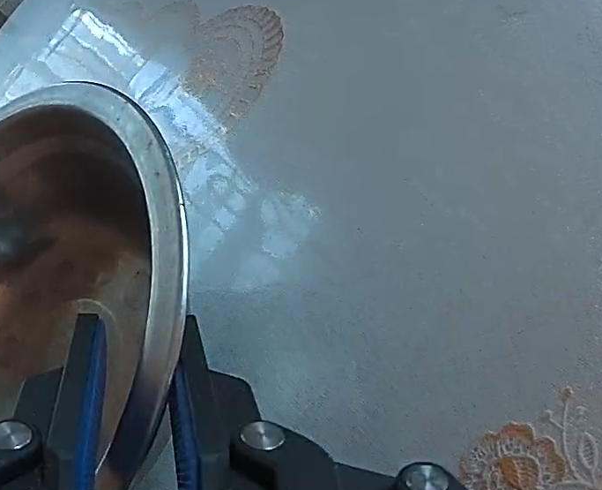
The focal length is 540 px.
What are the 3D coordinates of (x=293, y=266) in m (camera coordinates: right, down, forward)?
(-0.002, 0.007, 0.168)

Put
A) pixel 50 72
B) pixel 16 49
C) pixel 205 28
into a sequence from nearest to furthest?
pixel 205 28 < pixel 50 72 < pixel 16 49

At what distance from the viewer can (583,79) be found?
13.9 centimetres

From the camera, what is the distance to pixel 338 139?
18.5 cm

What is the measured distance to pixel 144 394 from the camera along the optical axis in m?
0.10

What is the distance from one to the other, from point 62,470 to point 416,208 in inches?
4.54

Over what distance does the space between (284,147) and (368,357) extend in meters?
0.09

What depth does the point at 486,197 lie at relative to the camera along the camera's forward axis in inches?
5.61

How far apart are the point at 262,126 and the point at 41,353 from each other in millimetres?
121

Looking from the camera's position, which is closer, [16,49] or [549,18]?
[549,18]

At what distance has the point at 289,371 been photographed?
15.0cm

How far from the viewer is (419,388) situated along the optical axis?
12.7cm

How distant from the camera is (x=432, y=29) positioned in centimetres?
18.4

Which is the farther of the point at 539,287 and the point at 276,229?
the point at 276,229

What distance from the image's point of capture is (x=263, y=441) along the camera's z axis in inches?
3.16

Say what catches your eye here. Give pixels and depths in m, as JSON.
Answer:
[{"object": "steel basin", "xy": [3, 238], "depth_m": 0.183}]

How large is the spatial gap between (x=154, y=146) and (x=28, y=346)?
107 mm

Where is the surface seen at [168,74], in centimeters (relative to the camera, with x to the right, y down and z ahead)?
(-7.1, -9.4, 28.3)
